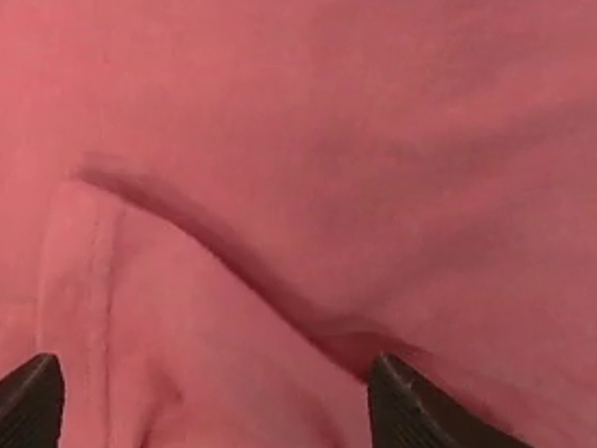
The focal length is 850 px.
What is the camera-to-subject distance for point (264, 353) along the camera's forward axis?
0.745 feet

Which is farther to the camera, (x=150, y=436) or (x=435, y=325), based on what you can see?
(x=150, y=436)

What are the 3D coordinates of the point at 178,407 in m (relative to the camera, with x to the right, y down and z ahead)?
(-0.036, 0.054, 0.248)

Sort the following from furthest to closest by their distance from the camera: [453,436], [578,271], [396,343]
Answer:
[396,343] → [578,271] → [453,436]

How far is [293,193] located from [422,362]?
55 mm

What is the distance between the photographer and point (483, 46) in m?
0.192

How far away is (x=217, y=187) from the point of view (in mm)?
222

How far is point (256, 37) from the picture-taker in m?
0.205

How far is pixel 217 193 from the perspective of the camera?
223 mm

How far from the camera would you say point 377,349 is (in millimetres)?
226

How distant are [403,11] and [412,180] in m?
0.039

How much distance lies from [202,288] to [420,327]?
59 millimetres

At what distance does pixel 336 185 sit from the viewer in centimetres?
21.3

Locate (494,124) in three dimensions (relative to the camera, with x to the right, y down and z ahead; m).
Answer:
(0.044, -0.022, 0.197)

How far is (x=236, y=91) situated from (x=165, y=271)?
54mm

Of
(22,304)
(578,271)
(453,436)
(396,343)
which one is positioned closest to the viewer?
(453,436)

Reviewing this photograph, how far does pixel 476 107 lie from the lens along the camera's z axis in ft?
0.645

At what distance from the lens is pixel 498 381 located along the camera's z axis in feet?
0.718

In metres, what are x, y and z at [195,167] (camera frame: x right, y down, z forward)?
(-0.027, -0.015, 0.222)

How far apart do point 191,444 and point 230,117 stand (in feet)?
0.329

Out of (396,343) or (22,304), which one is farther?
(22,304)

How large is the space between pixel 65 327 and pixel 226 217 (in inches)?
2.49
